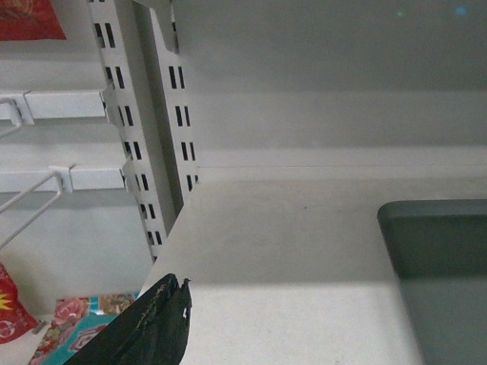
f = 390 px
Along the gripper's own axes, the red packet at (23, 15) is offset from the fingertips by 10.8 inches to the left, 1.2 inches up and 13.2 inches forward.
